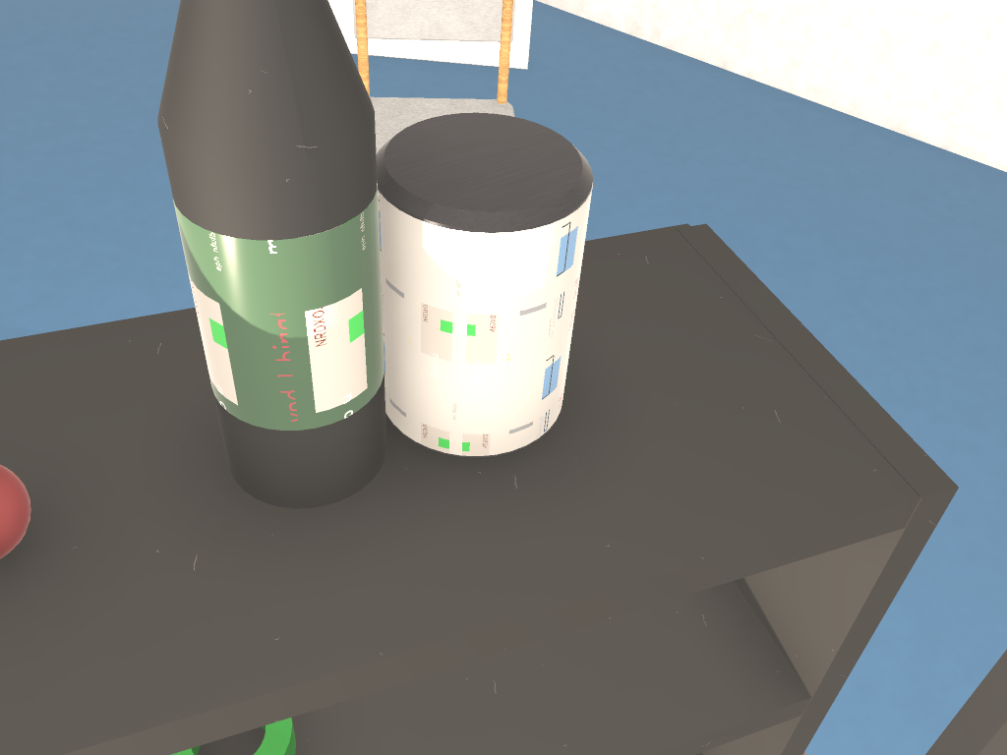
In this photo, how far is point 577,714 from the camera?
0.441m

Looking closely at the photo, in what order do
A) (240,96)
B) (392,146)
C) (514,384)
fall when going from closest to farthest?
(240,96) < (392,146) < (514,384)

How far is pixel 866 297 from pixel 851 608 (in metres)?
2.583

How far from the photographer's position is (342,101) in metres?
0.248

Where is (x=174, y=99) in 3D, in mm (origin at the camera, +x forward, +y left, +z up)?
(243, 86, 73)

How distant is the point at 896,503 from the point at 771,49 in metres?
3.838

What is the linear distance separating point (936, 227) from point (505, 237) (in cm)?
321.4

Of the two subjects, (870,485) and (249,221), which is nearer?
(249,221)

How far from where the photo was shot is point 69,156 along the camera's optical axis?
10.256 ft

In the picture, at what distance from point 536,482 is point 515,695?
14.9cm

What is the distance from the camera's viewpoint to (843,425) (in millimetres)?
383

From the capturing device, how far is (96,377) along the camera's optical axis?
378mm

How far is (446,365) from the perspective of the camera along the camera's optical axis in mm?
322

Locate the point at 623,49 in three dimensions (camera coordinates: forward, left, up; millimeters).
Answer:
(4074, -529, 1441)

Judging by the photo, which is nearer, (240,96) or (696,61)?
(240,96)

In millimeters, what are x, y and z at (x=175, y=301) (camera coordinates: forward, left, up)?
(2584, 914, 212)

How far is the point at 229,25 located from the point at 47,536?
19.0 centimetres

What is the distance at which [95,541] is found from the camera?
0.318m

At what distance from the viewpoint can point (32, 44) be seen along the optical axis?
12.331ft

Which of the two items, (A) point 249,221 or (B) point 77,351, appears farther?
(B) point 77,351

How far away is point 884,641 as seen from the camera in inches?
74.68

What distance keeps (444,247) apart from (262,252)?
0.190 feet

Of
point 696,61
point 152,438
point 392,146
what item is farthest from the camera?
point 696,61
